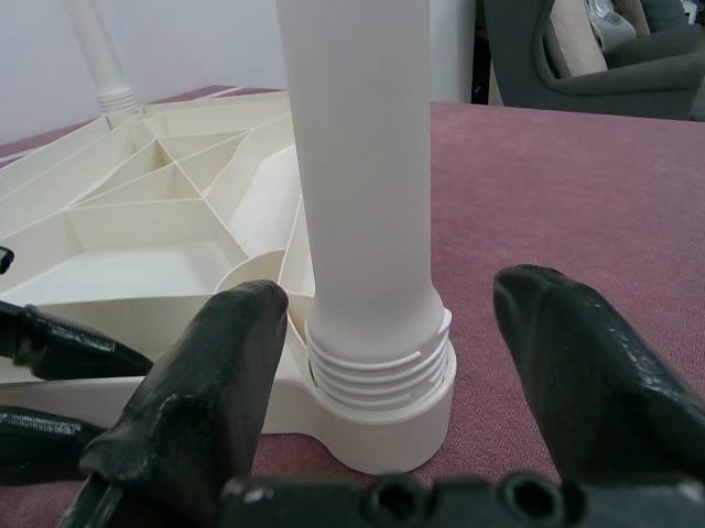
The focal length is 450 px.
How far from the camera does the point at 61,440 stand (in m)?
0.134

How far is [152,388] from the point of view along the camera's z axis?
2.43 inches

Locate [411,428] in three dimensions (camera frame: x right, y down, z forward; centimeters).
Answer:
(1.8, 5.3, 14.0)

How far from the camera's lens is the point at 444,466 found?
6.02 inches

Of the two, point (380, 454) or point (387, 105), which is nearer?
point (387, 105)

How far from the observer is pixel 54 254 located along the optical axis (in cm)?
27.5

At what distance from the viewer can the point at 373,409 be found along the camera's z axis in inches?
5.42

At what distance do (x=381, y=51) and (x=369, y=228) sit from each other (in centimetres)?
4.0

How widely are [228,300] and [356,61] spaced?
2.22 inches

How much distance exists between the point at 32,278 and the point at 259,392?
0.253 m

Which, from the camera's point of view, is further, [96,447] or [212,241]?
[212,241]

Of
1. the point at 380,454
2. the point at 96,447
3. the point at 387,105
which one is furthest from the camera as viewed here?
the point at 380,454

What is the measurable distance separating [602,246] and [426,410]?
0.185 meters

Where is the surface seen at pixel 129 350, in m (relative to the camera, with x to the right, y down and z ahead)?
(-0.087, 0.035, 0.174)

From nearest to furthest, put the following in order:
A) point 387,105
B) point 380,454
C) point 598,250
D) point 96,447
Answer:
point 96,447
point 387,105
point 380,454
point 598,250

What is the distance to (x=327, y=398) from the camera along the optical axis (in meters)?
0.144

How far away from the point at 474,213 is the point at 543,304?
0.801ft

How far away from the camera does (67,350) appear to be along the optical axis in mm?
166

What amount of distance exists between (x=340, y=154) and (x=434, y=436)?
0.321 feet

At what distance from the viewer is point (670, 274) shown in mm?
235

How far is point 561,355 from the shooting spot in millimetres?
73

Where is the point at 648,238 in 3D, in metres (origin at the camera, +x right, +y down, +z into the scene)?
(0.178, -0.013, 0.272)

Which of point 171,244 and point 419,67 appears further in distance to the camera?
point 171,244
